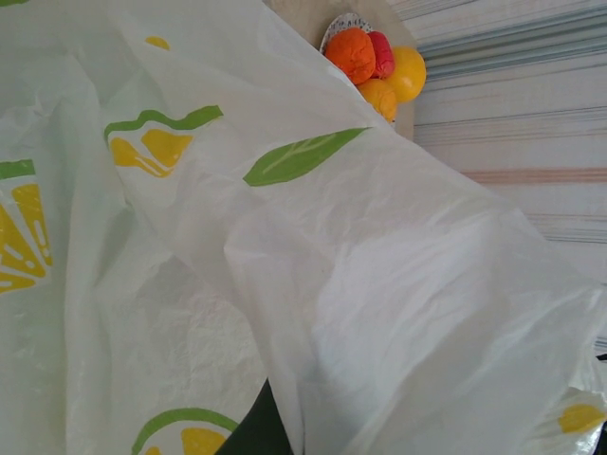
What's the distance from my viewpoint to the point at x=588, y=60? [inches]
25.4 in.
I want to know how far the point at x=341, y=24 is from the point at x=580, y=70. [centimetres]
48.2 cm.
